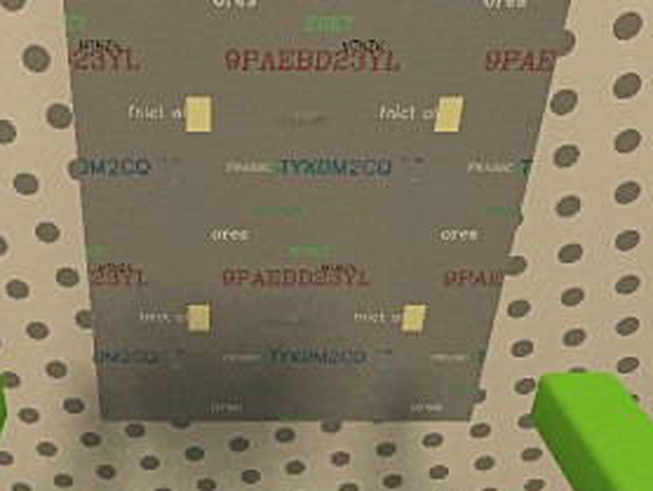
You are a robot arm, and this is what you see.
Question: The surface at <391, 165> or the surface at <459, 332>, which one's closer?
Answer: It looks like the surface at <391, 165> is nearer.

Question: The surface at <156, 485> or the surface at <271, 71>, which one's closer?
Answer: It looks like the surface at <271, 71> is nearer.

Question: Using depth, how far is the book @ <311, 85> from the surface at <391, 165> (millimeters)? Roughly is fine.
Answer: Estimated: 36 millimetres.

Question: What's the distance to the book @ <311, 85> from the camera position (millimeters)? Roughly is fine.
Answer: 177 millimetres or so.

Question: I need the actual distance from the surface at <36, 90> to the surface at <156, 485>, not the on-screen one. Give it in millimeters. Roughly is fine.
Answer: Around 176 millimetres.

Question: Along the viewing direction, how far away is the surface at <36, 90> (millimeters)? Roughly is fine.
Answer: Roughly 175 millimetres from the viewpoint.

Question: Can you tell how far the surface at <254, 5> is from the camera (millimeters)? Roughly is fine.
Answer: 162 millimetres, roughly.

